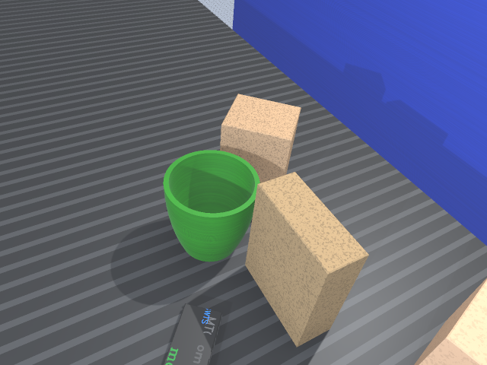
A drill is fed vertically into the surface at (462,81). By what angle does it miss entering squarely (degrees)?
90

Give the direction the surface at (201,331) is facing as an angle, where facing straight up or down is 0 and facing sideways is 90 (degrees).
0

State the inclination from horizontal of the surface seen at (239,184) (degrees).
84

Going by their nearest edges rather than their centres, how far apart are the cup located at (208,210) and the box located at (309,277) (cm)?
0.5

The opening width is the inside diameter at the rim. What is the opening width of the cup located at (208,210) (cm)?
7.0

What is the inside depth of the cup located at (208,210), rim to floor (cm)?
7.2

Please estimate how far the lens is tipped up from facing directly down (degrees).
46

